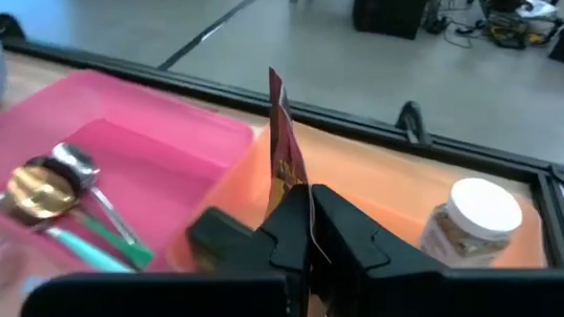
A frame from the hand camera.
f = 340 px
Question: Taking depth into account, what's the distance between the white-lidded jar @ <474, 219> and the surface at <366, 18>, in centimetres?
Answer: 259 centimeters

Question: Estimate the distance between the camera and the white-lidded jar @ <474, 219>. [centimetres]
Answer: 23 centimeters

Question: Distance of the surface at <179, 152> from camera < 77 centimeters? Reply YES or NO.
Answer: YES

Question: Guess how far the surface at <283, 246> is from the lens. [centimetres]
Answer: 7 centimeters

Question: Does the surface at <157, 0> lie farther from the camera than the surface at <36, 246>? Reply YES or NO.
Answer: YES

